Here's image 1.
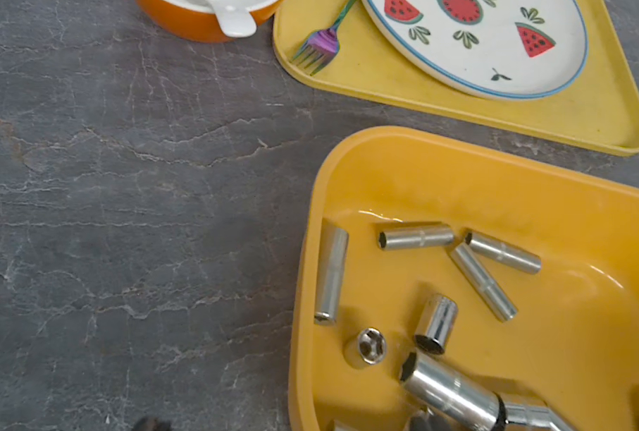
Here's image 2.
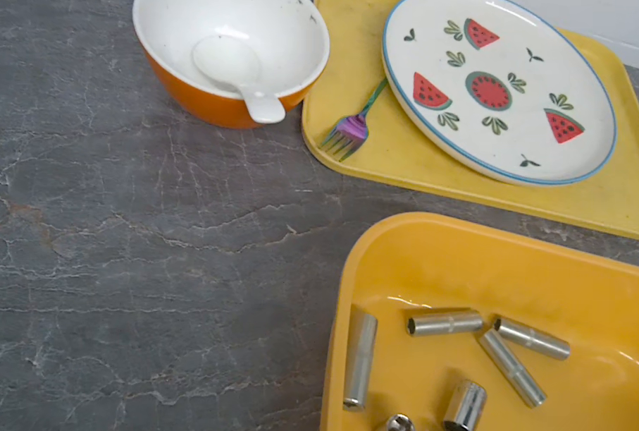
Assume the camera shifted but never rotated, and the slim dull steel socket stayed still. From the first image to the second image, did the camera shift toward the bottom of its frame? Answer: no
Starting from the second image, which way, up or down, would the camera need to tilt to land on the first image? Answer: down
